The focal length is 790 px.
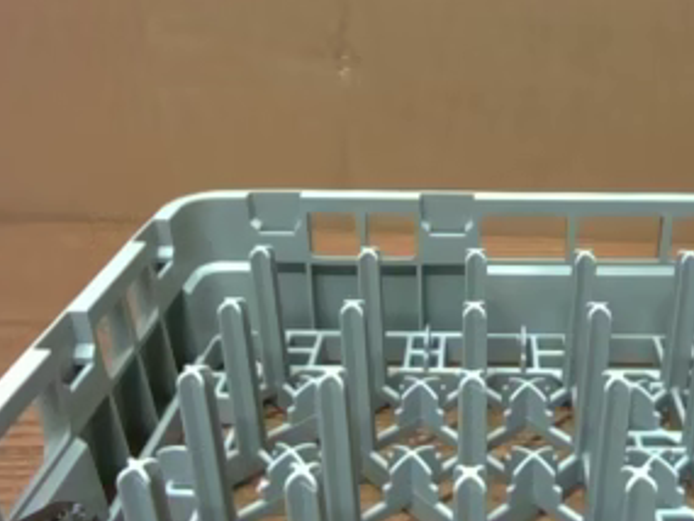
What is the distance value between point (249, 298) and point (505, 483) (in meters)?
0.165

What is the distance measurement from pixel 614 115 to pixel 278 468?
360 mm

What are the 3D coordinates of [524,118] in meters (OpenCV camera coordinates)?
(0.134, -0.107, 0.580)

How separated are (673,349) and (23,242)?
1.681 ft

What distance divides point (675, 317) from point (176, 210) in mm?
257

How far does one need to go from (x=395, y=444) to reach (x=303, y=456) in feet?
0.155

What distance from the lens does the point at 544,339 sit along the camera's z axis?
0.438 metres

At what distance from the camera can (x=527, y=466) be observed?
0.342 m

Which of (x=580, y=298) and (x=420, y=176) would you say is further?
(x=420, y=176)

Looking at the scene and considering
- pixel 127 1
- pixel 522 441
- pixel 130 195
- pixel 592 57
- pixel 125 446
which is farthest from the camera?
pixel 130 195

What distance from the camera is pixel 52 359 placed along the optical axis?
0.983 ft

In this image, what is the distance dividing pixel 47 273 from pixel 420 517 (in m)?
0.382

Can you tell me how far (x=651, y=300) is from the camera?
1.371 ft

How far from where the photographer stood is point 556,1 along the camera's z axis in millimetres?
538

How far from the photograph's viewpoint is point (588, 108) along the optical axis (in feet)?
1.859

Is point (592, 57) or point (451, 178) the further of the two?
point (451, 178)

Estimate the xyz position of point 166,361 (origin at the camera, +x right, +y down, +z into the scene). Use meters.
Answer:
(-0.085, 0.049, 0.403)

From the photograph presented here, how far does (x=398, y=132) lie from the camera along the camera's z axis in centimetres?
60.6

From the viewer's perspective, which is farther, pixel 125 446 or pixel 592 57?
pixel 592 57

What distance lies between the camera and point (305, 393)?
41.5cm

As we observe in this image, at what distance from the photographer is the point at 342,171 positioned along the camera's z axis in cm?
63.1

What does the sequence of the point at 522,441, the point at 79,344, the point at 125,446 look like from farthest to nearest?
1. the point at 522,441
2. the point at 125,446
3. the point at 79,344

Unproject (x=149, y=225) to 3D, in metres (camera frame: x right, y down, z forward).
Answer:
(-0.090, -0.017, 0.389)
